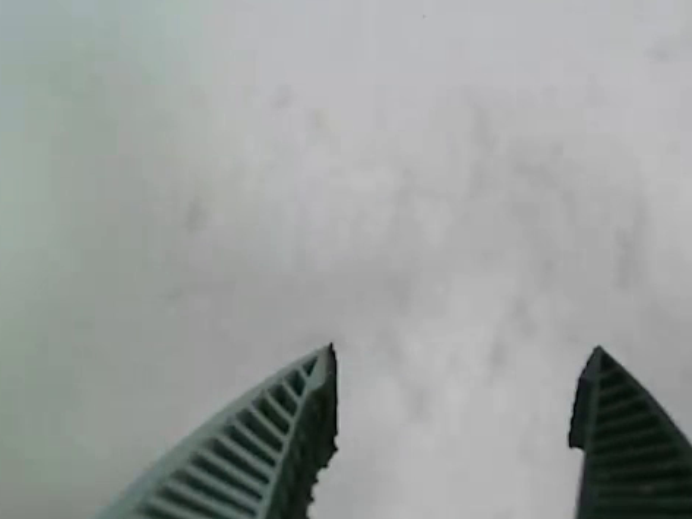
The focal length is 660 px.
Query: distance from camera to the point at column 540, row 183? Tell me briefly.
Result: Around 0.182 m.
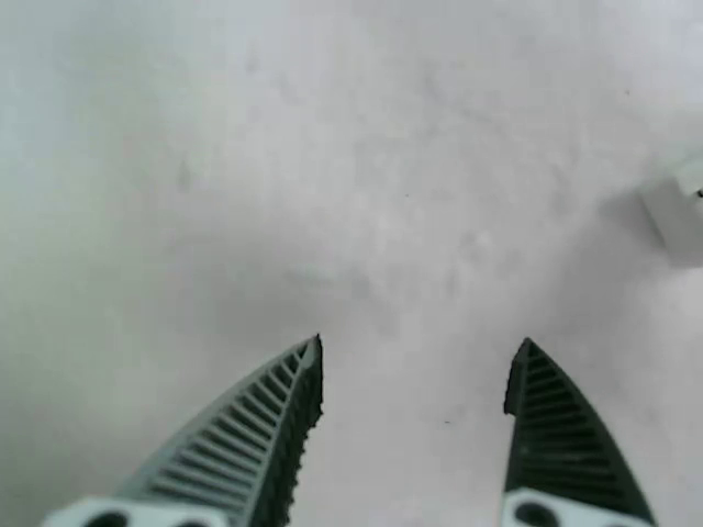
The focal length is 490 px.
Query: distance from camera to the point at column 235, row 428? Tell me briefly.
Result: Around 0.098 m.
